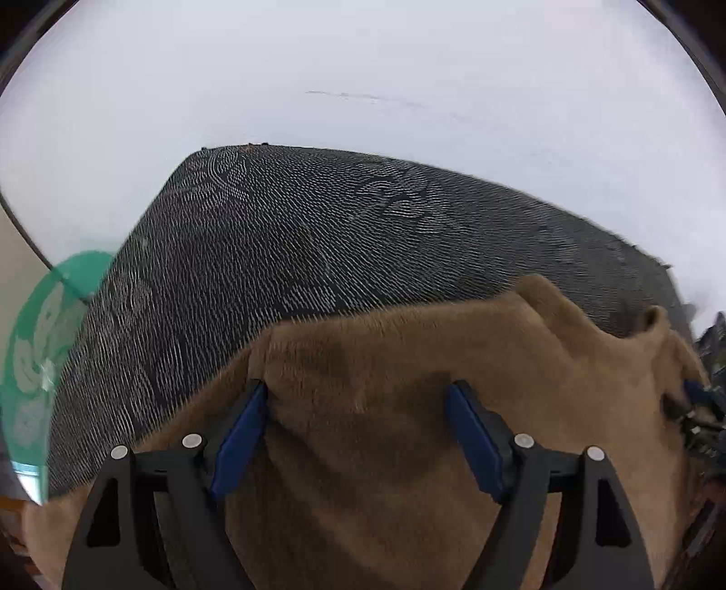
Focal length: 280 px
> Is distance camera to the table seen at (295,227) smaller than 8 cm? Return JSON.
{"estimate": false}
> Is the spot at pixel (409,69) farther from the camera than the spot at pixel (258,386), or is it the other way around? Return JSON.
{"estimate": "spot at pixel (409,69)"}
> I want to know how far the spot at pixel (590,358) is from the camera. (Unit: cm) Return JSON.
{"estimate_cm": 11.5}
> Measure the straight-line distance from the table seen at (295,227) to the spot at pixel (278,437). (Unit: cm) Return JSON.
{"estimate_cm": 12.7}
